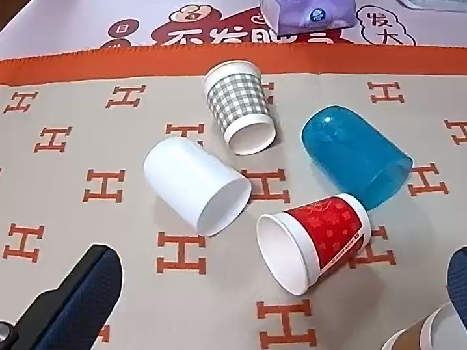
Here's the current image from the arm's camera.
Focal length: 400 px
- Am I right that the blue plastic cup located at (348, 150) is wider than 4 inches? Answer yes or no.
- no
- Please tell me how long the white cup located at (189, 179) is. Roughly is fine.
- 4 inches
- 1.3 inches wide hole, the white cup located at (189, 179) pass or not
Answer yes or no.
- no
